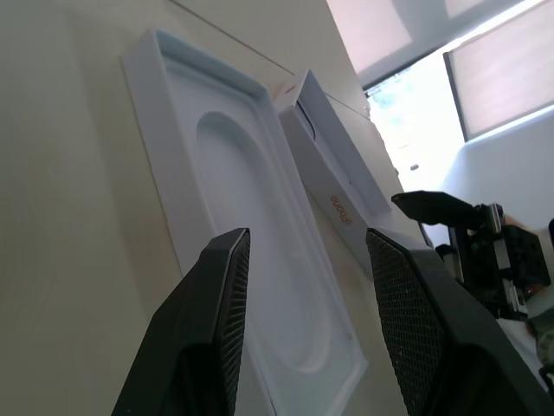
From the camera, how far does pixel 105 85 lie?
0.14 meters

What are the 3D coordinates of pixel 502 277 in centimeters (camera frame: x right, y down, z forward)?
(14.6, 4.4, 22.0)

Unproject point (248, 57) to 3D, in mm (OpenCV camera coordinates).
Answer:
(-24, -124, 278)

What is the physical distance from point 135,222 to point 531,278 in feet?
0.77

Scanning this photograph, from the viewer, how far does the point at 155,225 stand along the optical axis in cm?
13.4

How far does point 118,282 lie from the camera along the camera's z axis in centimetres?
11.2

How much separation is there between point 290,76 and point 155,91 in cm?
23.9

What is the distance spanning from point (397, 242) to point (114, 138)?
0.11 metres

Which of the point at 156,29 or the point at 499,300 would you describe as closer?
the point at 156,29

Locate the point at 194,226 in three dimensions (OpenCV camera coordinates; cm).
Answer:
(-3.2, 0.6, 13.1)

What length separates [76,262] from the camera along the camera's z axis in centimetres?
10.3

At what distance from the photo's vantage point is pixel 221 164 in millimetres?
183

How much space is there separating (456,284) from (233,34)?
0.26 metres

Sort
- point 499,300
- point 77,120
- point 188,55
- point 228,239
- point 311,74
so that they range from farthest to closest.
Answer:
point 311,74
point 499,300
point 188,55
point 77,120
point 228,239

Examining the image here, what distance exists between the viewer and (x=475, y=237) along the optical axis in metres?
0.24

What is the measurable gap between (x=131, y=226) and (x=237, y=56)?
7.22 inches

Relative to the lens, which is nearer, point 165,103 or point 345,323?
point 165,103

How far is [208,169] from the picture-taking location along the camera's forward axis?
171 mm

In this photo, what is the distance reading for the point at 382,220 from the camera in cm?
42.9

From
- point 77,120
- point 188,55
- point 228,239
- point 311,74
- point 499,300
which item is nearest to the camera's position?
point 228,239

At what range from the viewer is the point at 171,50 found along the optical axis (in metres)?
0.16

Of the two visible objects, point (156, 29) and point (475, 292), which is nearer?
point (156, 29)

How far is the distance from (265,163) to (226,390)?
0.519 feet
